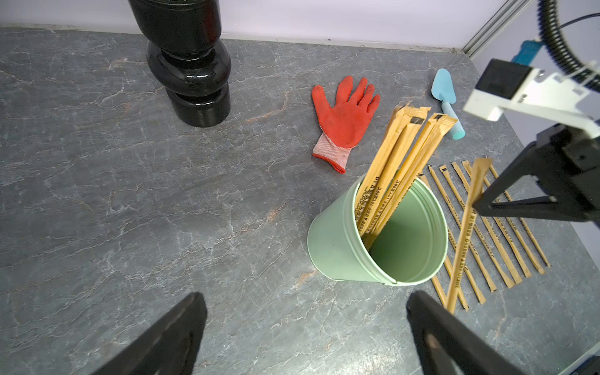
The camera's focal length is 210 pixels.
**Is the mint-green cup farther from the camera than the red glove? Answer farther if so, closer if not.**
closer

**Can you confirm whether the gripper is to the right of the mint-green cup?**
no

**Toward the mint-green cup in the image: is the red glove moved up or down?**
down

